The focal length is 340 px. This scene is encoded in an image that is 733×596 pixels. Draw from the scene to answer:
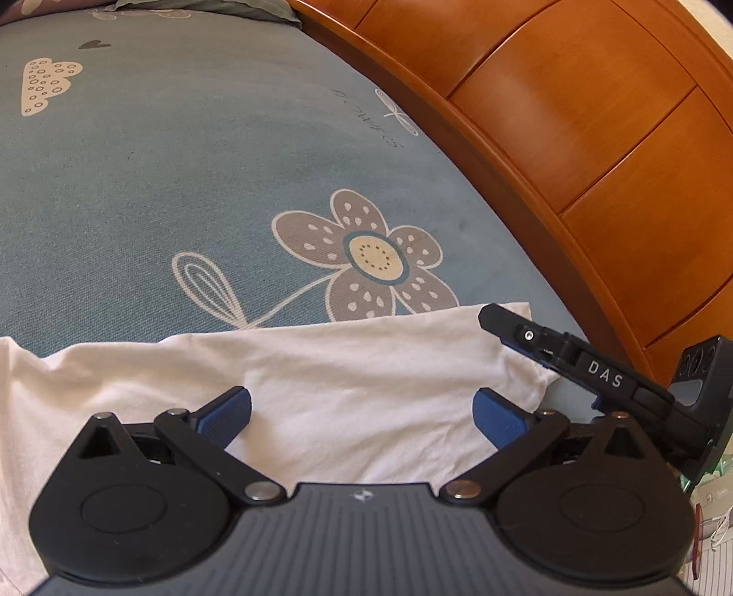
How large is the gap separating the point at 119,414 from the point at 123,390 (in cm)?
1.1

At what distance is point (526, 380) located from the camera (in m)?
0.274

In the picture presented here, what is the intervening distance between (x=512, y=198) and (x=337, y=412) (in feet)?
1.416

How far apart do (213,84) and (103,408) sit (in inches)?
12.65

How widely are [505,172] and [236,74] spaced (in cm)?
38.6

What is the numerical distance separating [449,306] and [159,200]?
0.230 metres

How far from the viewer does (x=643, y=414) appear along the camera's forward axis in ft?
0.410

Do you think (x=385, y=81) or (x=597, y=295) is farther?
(x=385, y=81)

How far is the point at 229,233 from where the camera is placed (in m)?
0.197

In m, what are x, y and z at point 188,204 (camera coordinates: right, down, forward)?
(-0.110, -0.066, 0.188)

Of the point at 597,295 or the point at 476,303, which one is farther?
the point at 597,295

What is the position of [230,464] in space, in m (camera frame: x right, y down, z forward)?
(-0.030, 0.036, 0.069)

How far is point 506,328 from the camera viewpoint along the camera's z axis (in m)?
0.192

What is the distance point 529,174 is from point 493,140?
7.7 centimetres

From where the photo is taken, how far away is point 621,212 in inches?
14.74

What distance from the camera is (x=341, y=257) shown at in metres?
0.243

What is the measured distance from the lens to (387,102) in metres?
0.487

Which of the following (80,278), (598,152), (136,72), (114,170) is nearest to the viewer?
(80,278)

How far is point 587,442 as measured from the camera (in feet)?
0.255

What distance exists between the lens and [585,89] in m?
0.344

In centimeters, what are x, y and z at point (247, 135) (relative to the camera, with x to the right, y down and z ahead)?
(-9.8, -14.8, 25.4)

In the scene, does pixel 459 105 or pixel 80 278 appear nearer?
pixel 80 278

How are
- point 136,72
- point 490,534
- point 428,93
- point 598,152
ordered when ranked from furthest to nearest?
point 428,93
point 598,152
point 136,72
point 490,534
